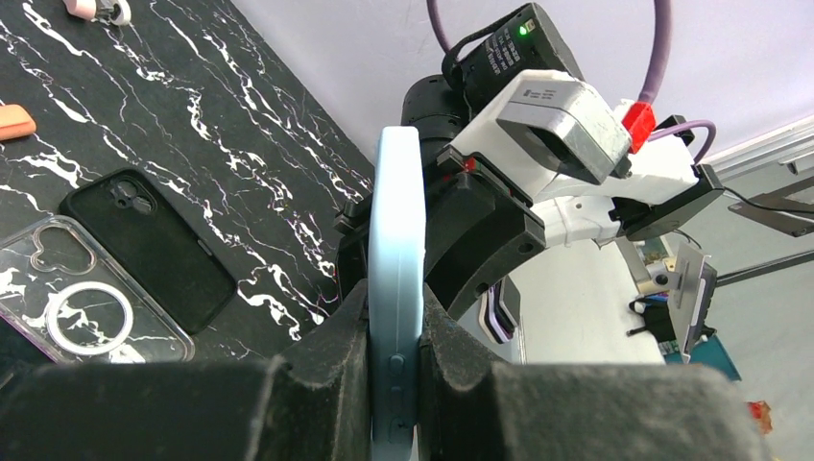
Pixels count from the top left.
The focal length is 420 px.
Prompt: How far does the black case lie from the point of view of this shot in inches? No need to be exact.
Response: 14 inches

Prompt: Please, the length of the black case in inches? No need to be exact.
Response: 6 inches

